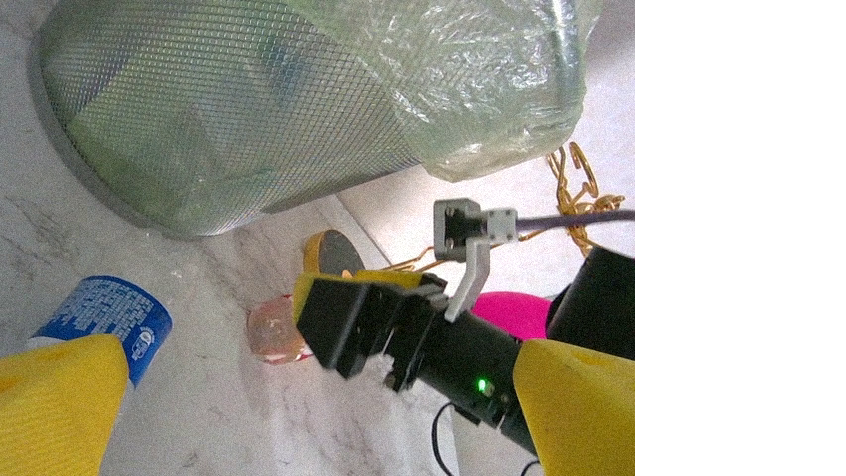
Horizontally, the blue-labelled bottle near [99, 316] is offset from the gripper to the left.
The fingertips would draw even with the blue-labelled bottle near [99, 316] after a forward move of 7.6 cm.
